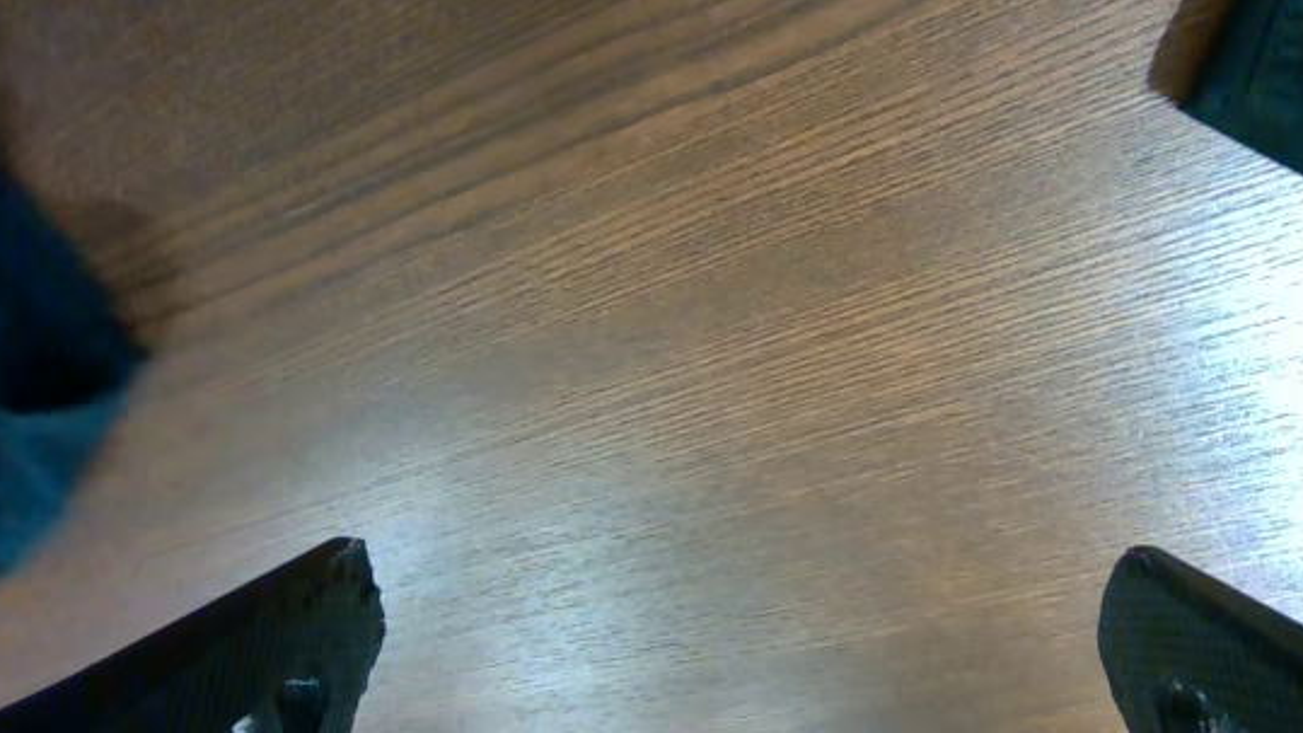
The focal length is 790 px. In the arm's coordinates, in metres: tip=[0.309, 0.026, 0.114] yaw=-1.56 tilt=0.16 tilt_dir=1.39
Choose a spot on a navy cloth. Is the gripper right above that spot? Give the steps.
Navy cloth: at (56, 354)
Going straight down, the gripper lands at: (818, 247)
Gap right in the picture ≈ -0.264 m
Gap up in the picture ≈ -0.056 m
Picture right, in the arm's axes = (cos(yaw), sin(yaw)) = (cos(-1.56), sin(-1.56)) = (0.011, -1.000)
Picture up, in the arm's axes = (-sin(yaw), cos(yaw)) = (1.000, 0.011)
Move = gap right * picture right + gap up * picture up = -0.264 * (0.011, -1.000) + (-0.056) * (1.000, 0.011) = (-0.059, 0.263) m
New position = tip + move = (0.309, 0.026) + (-0.059, 0.263) = (0.250, 0.289) m
Distance to move = sqrt((-0.059)^2 + 0.263^2) = 0.270 m
Lined up (within 0.02 m)? 0.270 >= 0.02, so no
